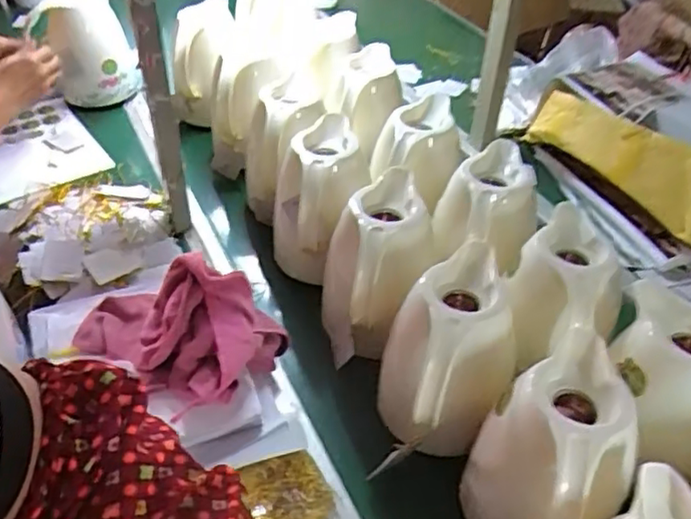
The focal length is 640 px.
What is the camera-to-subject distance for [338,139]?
0.841 metres

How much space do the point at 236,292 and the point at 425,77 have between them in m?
0.809

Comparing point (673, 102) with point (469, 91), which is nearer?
point (673, 102)

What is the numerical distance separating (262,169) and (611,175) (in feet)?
1.728

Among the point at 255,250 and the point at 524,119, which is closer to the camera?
the point at 255,250

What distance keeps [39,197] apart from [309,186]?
1.422ft

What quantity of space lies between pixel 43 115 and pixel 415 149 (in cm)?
65.4

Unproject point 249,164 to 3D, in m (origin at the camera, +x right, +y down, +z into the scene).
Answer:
(-0.147, -0.147, 0.986)

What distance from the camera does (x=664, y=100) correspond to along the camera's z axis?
38.63 inches

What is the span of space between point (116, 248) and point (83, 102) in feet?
1.274

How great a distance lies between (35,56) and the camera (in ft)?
3.129

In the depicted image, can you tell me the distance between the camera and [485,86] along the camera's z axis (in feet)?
3.673

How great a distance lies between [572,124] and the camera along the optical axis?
0.990 metres

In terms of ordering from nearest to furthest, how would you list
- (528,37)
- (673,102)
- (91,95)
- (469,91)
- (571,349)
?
(571,349) → (673,102) → (91,95) → (469,91) → (528,37)

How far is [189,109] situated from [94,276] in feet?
1.148

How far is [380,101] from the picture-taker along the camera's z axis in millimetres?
940

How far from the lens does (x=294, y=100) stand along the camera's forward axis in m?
0.875

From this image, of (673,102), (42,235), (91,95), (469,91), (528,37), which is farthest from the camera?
(528,37)

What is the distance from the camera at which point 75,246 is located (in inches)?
34.16

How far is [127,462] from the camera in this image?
310mm

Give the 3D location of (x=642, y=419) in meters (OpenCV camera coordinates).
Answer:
(0.290, 0.156, 0.625)

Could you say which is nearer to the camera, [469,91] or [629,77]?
[629,77]

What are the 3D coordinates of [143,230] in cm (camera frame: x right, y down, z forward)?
(-28.6, -4.0, 90.4)
